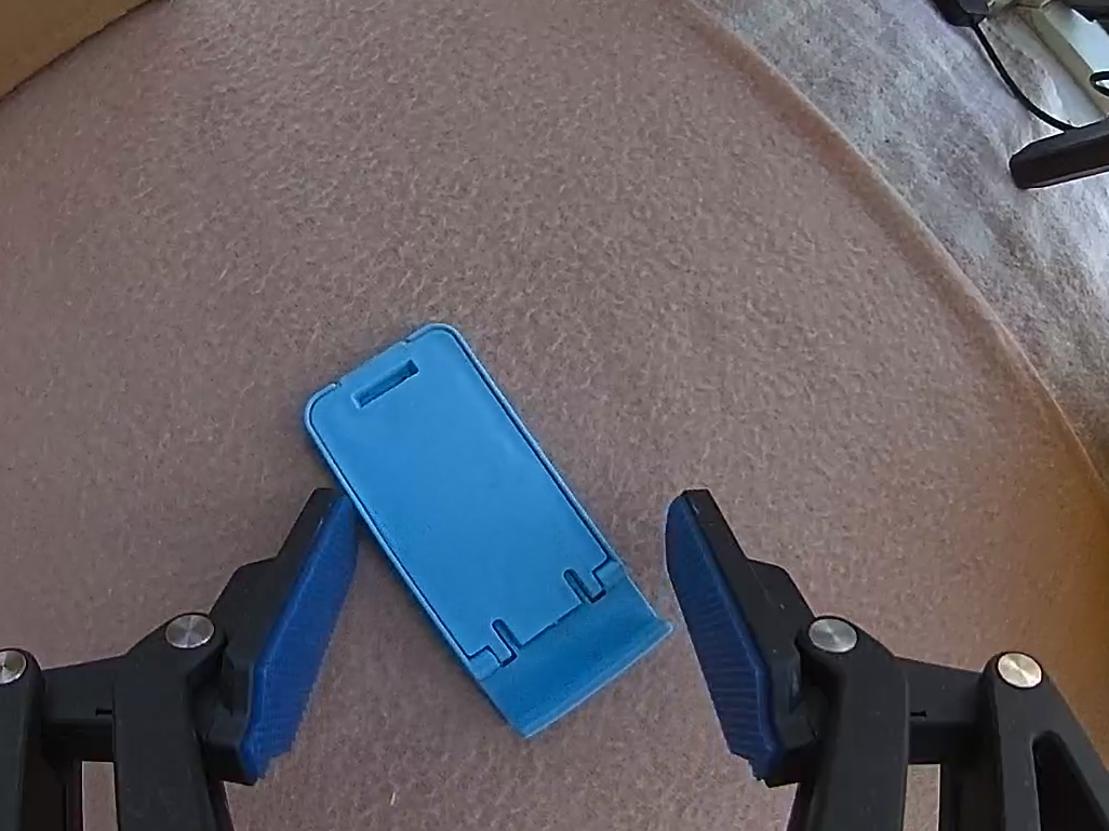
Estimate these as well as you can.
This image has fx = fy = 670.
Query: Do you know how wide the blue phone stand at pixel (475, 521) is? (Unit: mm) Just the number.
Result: 36
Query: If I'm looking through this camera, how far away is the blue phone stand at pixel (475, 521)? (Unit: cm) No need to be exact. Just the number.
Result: 12
